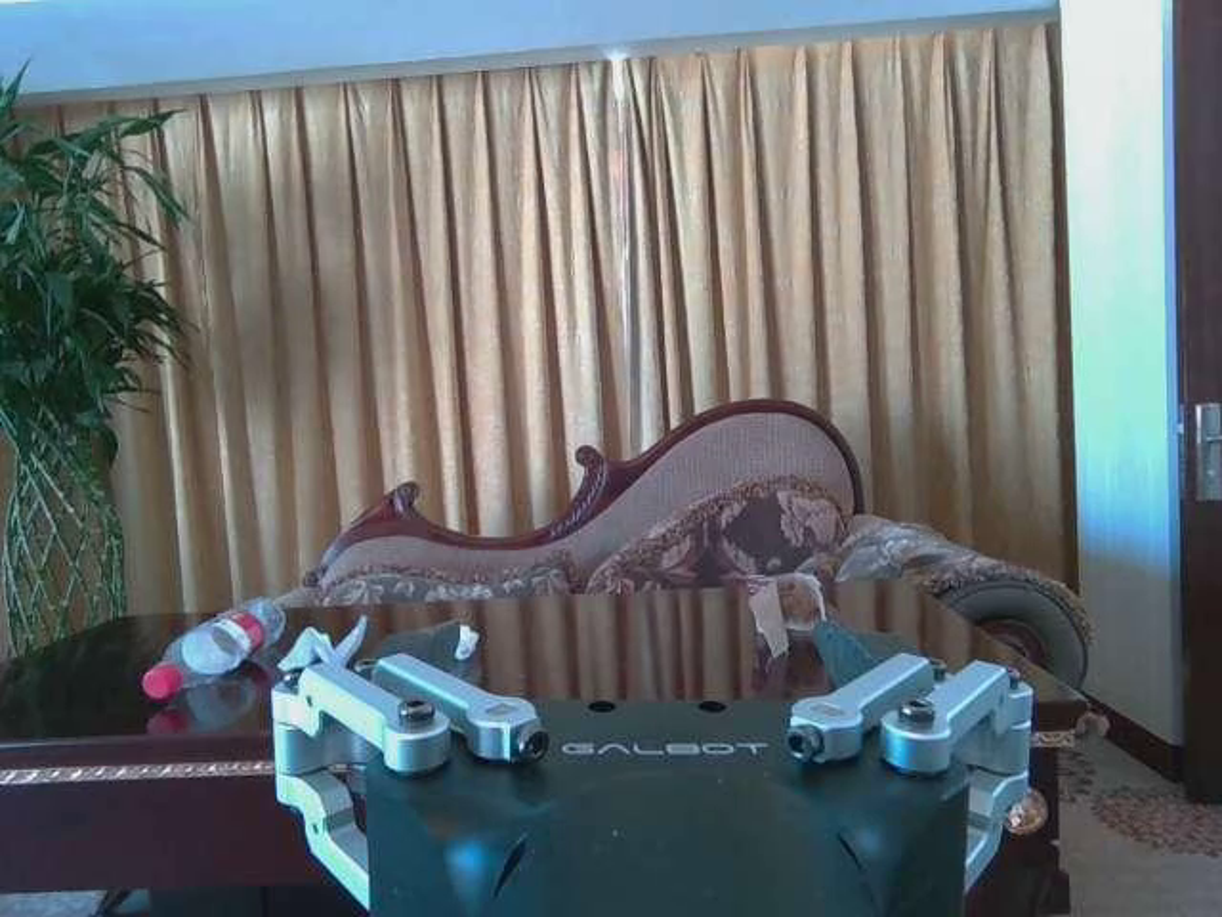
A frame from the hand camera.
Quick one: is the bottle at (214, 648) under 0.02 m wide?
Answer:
no
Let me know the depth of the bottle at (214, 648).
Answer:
It's about 0.81 m away.
